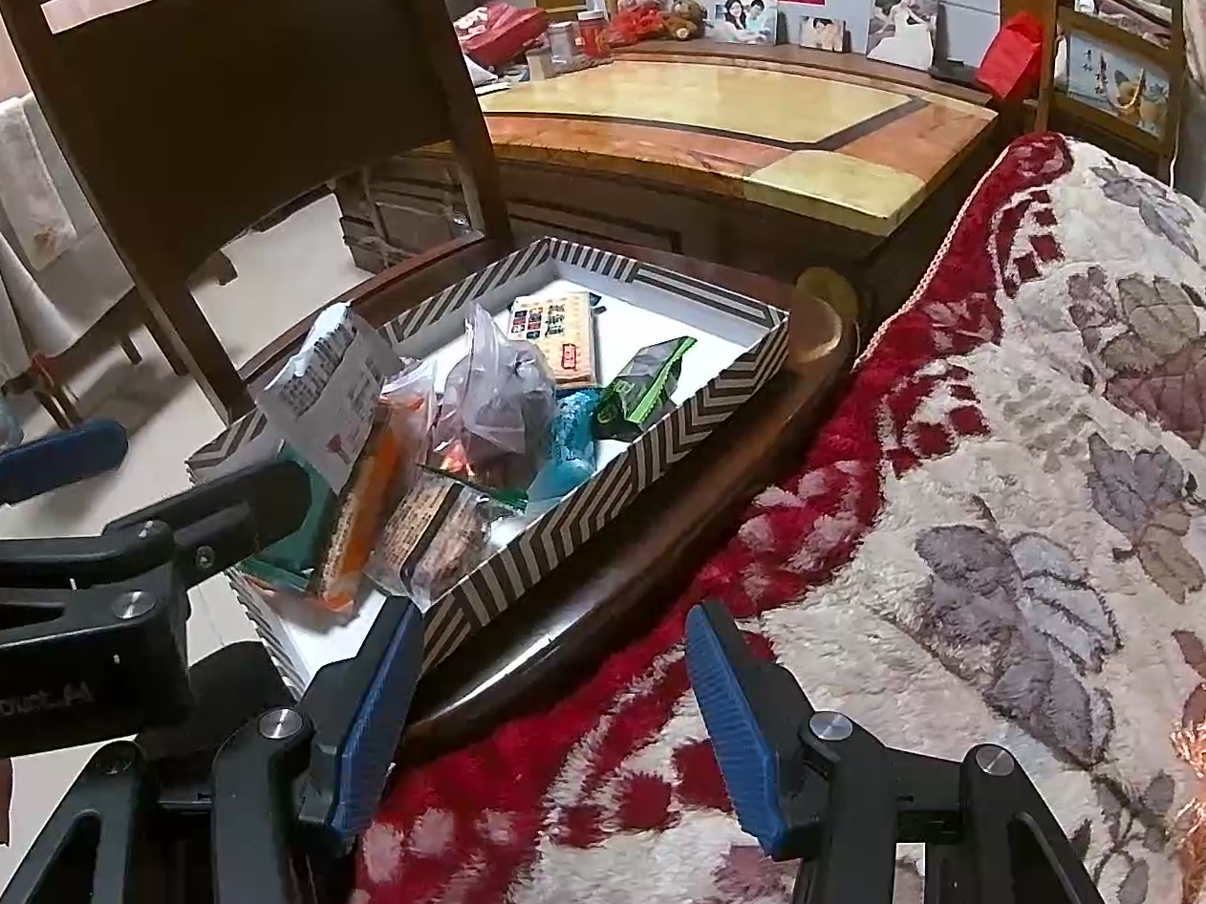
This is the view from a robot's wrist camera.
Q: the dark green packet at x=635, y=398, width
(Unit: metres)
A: Probably around 0.030 metres.
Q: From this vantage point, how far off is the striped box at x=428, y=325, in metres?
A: Somewhere near 0.418 metres.
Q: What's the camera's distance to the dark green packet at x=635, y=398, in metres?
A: Roughly 0.289 metres.
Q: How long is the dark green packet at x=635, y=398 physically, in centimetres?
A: Estimated 7.5 centimetres.
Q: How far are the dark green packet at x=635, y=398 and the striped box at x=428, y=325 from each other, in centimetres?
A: I'd say 19.9 centimetres.
